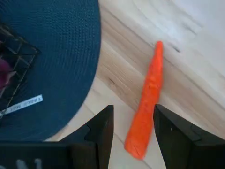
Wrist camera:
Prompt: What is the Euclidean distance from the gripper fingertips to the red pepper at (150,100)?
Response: About 0.072 meters

